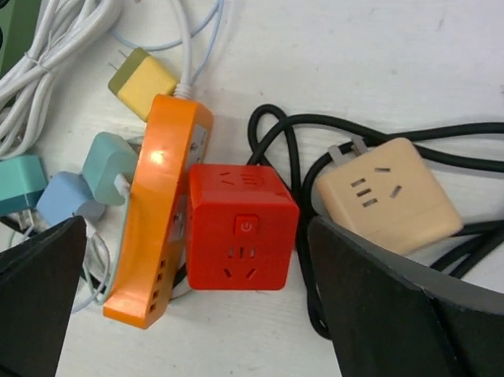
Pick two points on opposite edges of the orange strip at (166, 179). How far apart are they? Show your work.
Real size: about 15.3 cm
Edges: (133, 324), (185, 99)
Size in pixels = sqrt((185 - 133)^2 + (324 - 99)^2) = 231 px
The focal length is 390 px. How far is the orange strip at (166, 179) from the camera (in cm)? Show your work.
Distance from the camera = focal length * real size / size in pixels = 390 * 15.3 / 231 = 25.8 cm
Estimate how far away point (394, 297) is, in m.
0.083
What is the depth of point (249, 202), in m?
0.211
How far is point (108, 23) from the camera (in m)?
0.305
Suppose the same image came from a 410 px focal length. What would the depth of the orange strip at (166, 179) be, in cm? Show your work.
Distance from the camera = focal length * real size / size in pixels = 410 * 15.3 / 231 = 27.2 cm
